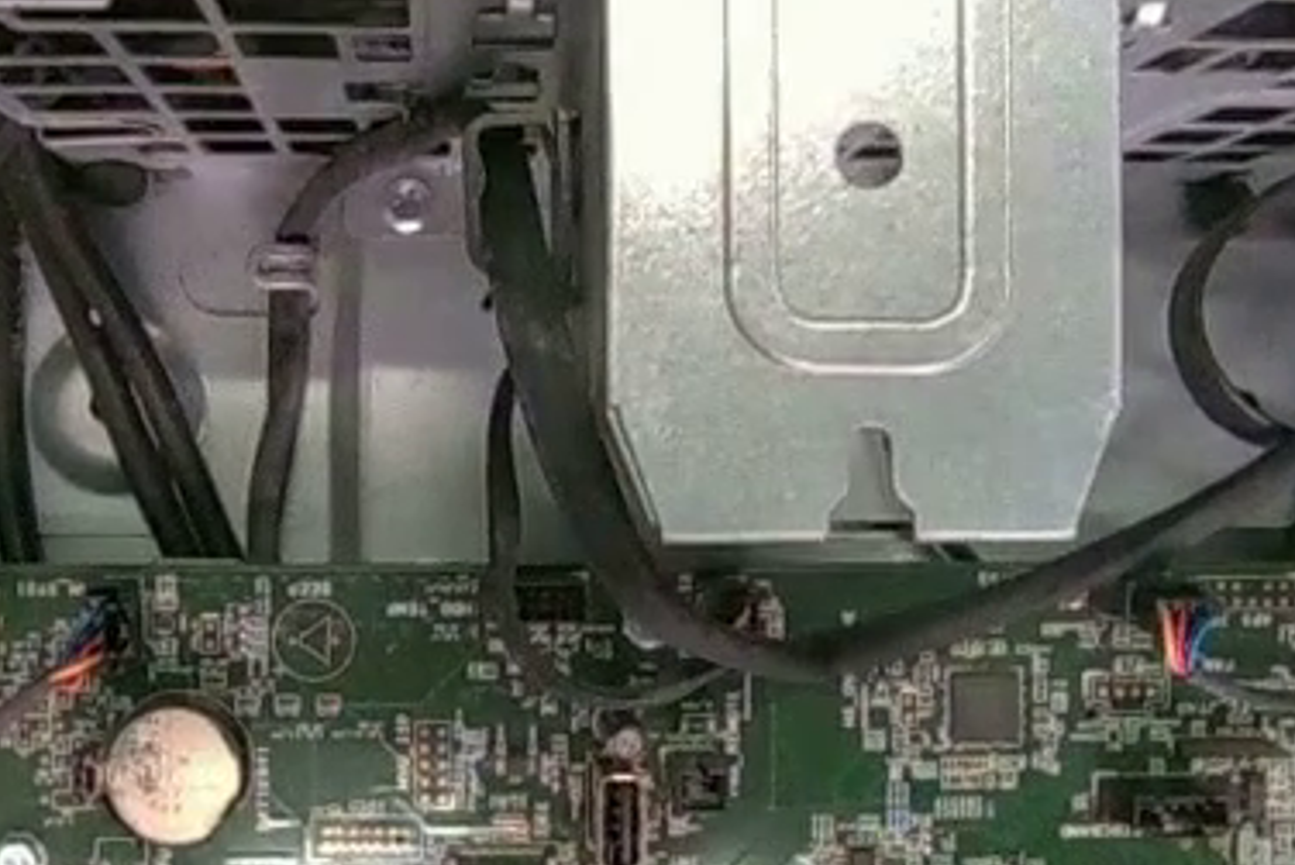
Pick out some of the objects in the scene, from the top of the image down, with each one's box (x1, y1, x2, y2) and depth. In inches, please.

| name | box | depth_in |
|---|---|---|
| black cable | [245, 90, 486, 562] | 7.6 |
| black cable | [3, 152, 203, 555] | 8.3 |
| silver metal bracket | [251, 241, 320, 303] | 8.7 |
| black cable | [482, 372, 730, 713] | 8.2 |
| silver coin cell battery | [100, 696, 248, 848] | 8.0 |

